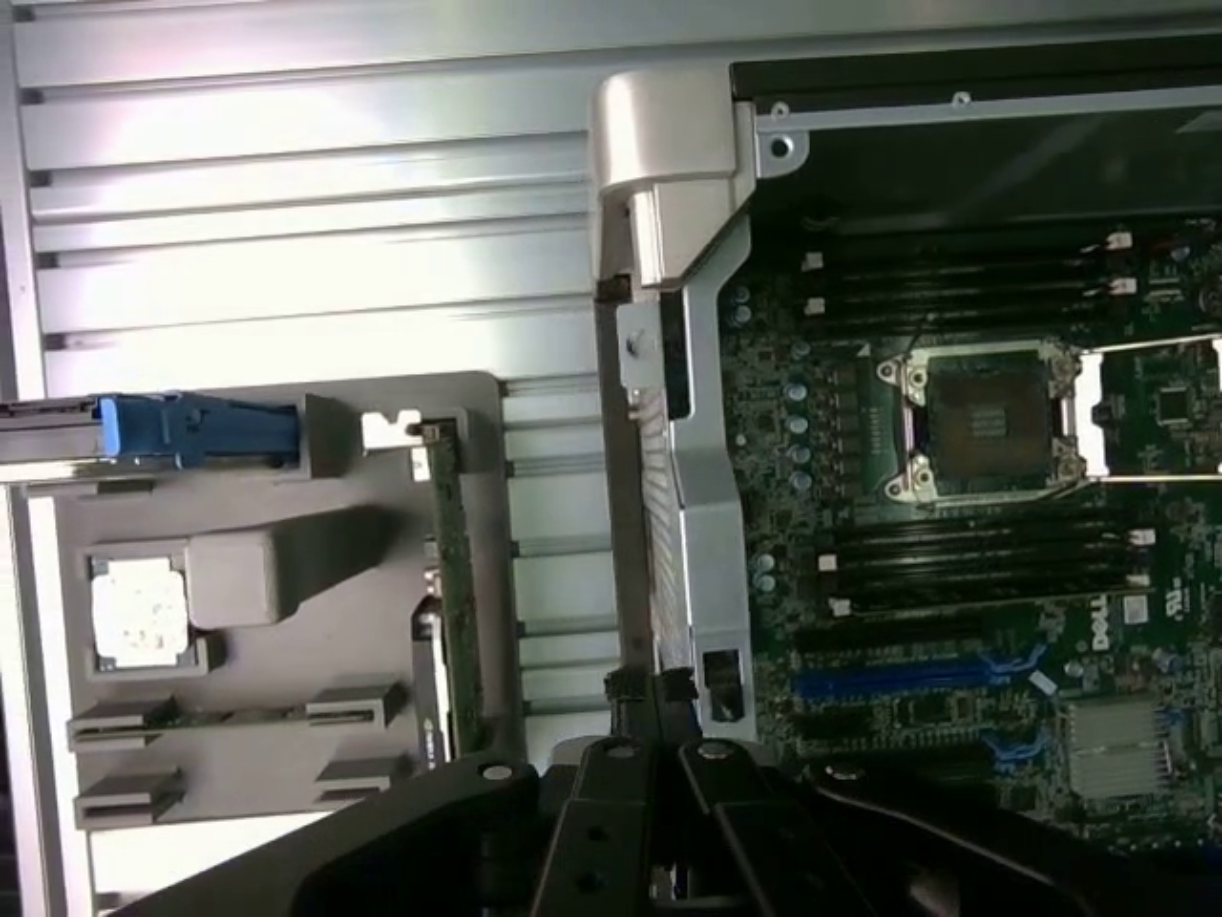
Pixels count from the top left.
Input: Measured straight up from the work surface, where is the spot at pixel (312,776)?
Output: 0.0 inches
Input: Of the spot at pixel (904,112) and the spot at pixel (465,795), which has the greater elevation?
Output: the spot at pixel (465,795)
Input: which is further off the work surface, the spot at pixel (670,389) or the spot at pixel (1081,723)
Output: the spot at pixel (670,389)
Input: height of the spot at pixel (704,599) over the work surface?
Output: 6.1 inches
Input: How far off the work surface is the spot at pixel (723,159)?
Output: 6.2 inches
